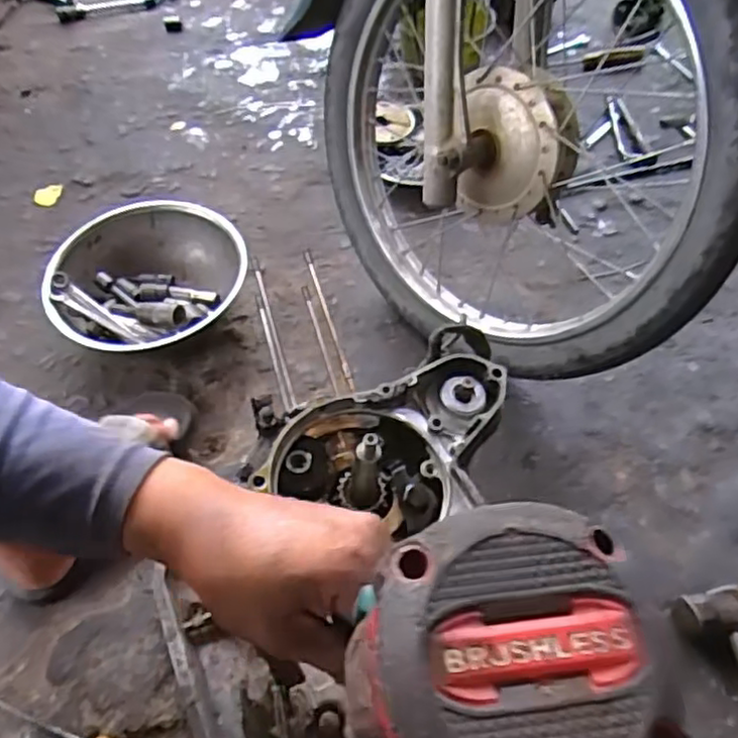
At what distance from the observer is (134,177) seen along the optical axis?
1.138 m

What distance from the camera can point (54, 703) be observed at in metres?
0.654

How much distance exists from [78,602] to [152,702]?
0.472 ft

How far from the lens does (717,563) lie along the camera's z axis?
736 mm

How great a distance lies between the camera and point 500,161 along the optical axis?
2.356 ft

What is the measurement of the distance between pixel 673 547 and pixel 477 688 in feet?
2.328

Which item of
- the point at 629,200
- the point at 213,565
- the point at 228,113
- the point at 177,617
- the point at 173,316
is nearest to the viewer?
the point at 213,565

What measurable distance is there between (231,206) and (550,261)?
519 mm

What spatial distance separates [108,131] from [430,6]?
0.790m

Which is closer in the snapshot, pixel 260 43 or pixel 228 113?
pixel 228 113

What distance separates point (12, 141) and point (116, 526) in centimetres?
115.7

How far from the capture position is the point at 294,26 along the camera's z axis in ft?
3.056

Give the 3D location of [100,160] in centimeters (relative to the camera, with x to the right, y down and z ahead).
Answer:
(-47.3, -36.8, 117.9)

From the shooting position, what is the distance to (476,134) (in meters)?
0.721

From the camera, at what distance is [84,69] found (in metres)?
1.315

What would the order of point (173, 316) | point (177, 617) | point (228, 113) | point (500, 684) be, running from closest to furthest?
point (500, 684), point (177, 617), point (173, 316), point (228, 113)

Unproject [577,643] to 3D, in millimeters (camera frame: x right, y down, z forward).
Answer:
(41, 54, 132)

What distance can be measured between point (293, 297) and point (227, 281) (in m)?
0.098

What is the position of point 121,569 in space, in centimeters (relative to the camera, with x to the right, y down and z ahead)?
(-27.3, 22.1, 73.6)

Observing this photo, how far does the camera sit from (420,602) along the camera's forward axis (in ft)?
0.435

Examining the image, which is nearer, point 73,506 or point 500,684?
point 500,684

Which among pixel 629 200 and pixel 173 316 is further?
pixel 629 200

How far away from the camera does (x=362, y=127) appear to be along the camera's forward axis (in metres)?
0.882
